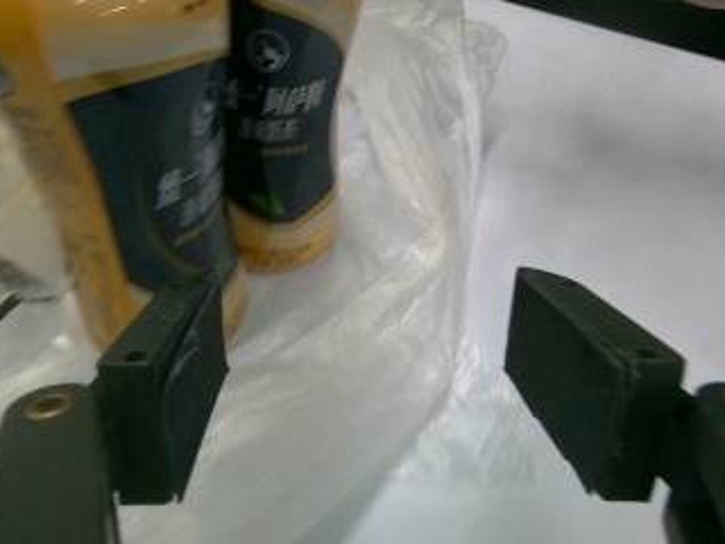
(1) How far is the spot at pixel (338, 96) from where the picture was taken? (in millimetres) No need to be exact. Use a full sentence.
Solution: Looking through the camera, the spot at pixel (338, 96) is about 179 mm away.
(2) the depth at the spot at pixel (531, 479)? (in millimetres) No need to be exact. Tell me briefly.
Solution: The spot at pixel (531, 479) sits 174 mm from the camera.
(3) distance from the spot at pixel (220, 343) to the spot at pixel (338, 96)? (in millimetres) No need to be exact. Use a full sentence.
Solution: The spot at pixel (220, 343) and the spot at pixel (338, 96) sit about 116 mm from each other.
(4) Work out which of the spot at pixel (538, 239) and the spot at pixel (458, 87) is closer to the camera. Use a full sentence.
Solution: The spot at pixel (538, 239) and the spot at pixel (458, 87) differ in depth, and the closer of them is the spot at pixel (538, 239).
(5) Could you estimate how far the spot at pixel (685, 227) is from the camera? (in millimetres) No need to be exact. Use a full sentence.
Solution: The spot at pixel (685, 227) is at a depth of 274 mm.
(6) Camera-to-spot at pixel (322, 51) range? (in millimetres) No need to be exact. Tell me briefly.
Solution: The depth of the spot at pixel (322, 51) is 152 mm.
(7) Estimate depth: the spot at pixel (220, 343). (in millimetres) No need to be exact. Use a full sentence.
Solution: From where the picture was taken, the spot at pixel (220, 343) is about 95 mm away.
